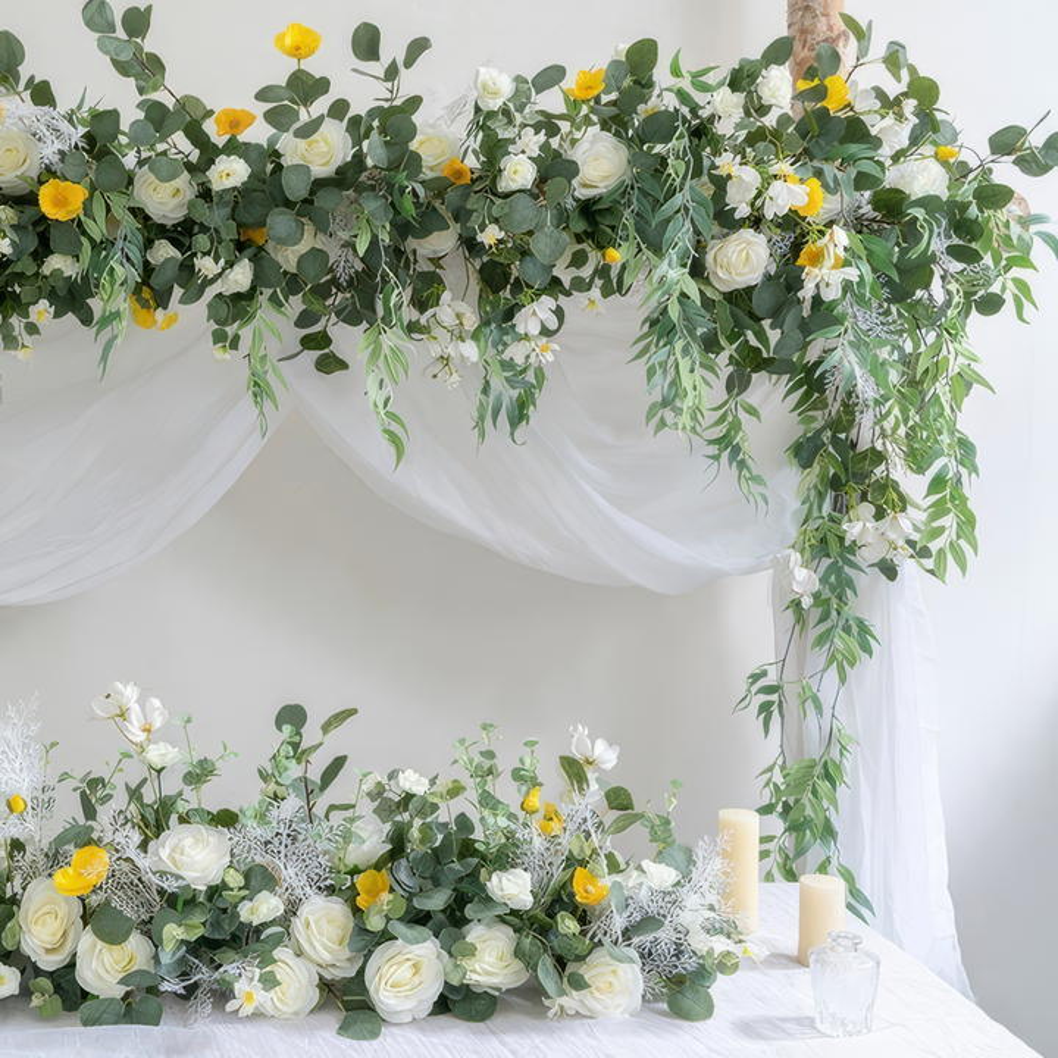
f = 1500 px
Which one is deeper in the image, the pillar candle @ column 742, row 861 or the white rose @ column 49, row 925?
The pillar candle.

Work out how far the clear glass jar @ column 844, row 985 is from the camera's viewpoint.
~1.55 metres.

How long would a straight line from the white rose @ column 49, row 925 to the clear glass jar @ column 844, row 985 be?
~0.82 metres.

